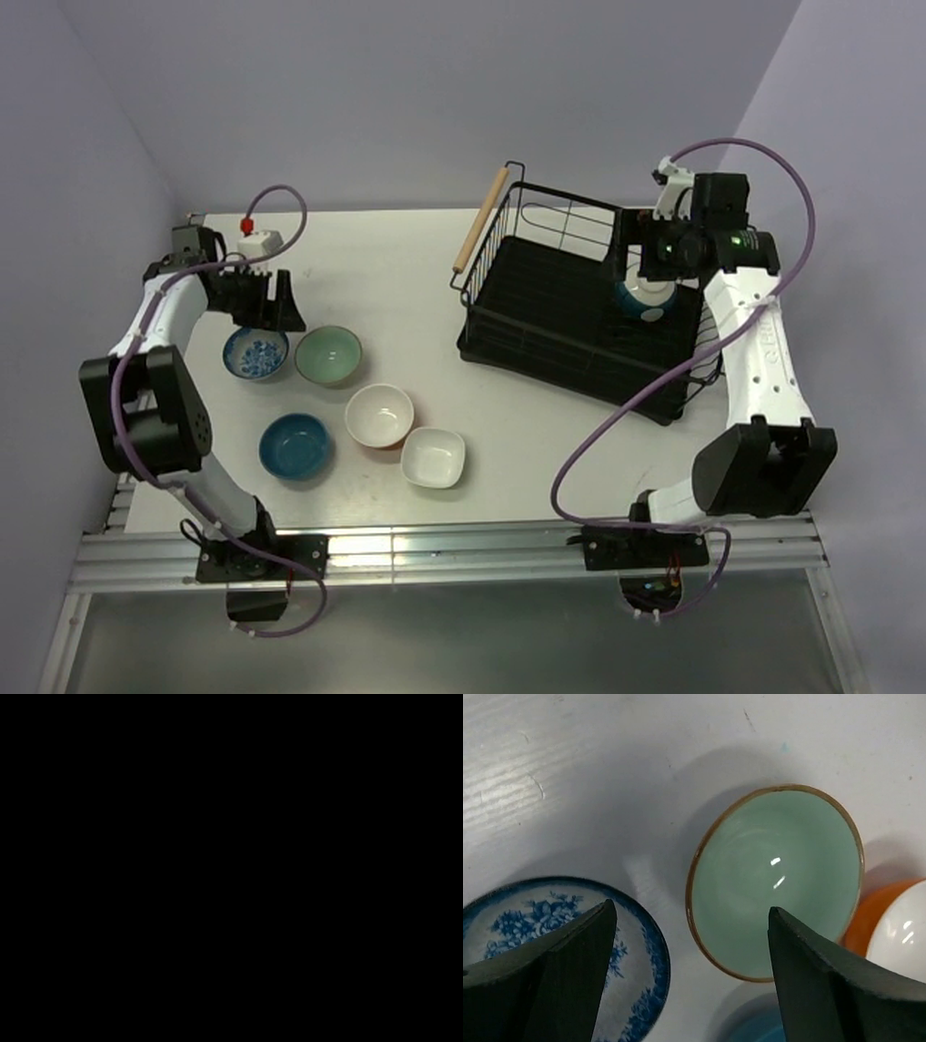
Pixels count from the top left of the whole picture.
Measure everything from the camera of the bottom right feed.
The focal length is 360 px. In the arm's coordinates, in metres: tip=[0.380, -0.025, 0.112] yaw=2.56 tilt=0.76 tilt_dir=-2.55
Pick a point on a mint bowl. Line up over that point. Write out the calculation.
Mint bowl: at (775, 879)
Spot straight below the gripper: (647, 871)
Offset right in the picture ≈ 0.091 m
Offset up in the picture ≈ -0.009 m
Picture right, in the arm's axes = (cos(yaw), sin(yaw)) = (cos(2.56), sin(2.56)) = (-0.836, 0.549)
Picture up, in the arm's axes = (-sin(yaw), cos(yaw)) = (-0.549, -0.836)
Move = offset right × picture right + offset up × picture up = 0.091 × (-0.836, 0.549) + (-0.009) × (-0.549, -0.836) = (-0.071, 0.057) m
Target = tip + move = (0.380, -0.025) + (-0.071, 0.057) = (0.309, 0.032) m
Distance to move = √((-0.071)² + 0.057²) = 0.091 m
Lined up before moving (within 0.02 m)? 0.091 ≥ 0.02, so no
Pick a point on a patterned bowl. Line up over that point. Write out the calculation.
Patterned bowl: at (536, 920)
Spot straight below the gripper: (647, 871)
Offset right in the picture ≈ -0.068 m
Offset up in the picture ≈ -0.020 m
Picture right, in the arm's axes = (cos(yaw), sin(yaw)) = (cos(2.56), sin(2.56)) = (-0.836, 0.549)
Picture up, in the arm's axes = (-sin(yaw), cos(yaw)) = (-0.549, -0.836)
Move = offset right × picture right + offset up × picture up = -0.068 × (-0.836, 0.549) + (-0.020) × (-0.549, -0.836) = (0.068, -0.021) m
Target = tip + move = (0.380, -0.025) + (0.068, -0.021) = (0.448, -0.046) m
Distance to move = √(0.068² + (-0.021)²) = 0.071 m
Lined up before moving (within 0.02 m)? 0.071 ≥ 0.02, so no
